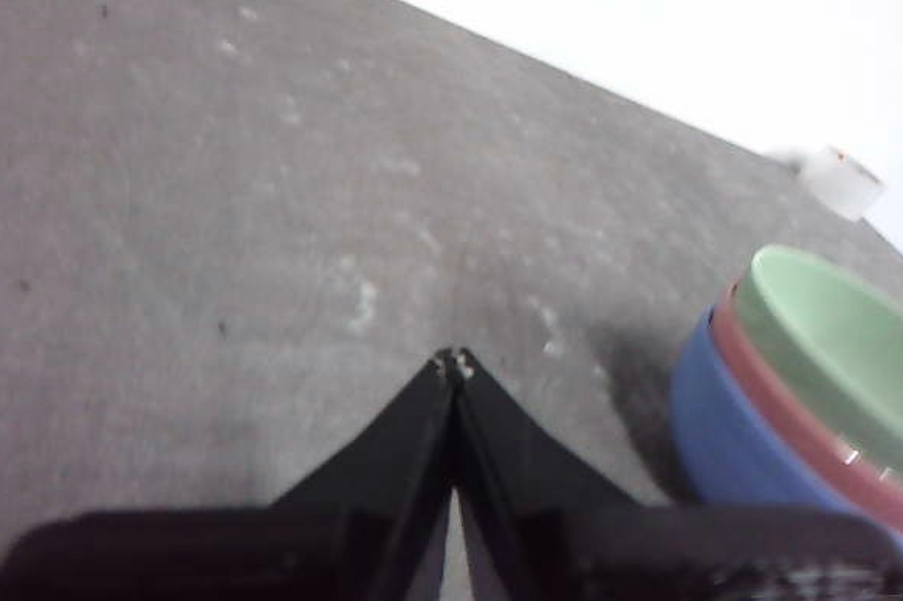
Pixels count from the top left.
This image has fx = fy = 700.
Does the green bowl at [849, 353] lie to the right of the claw here? Answer: Yes.
Horizontally in the image, which side of the blue bowl at [736, 460] is the gripper on? Answer: Left.
In the direction the gripper is pointing, would moving 40 cm take the fingertips beyond the green bowl at [849, 353]? Answer: Yes.
Need to move the gripper toward the red bowl at [841, 468] — which way sideways should it go? Answer: Right.
In the frame, which way do you look from the green bowl at [849, 353] to find the red bowl at [841, 468]: down or up? Answer: Down.
Which way does the green bowl at [849, 353] have to go in the picture to reach the blue bowl at [736, 460]? Up or down? Answer: Down.
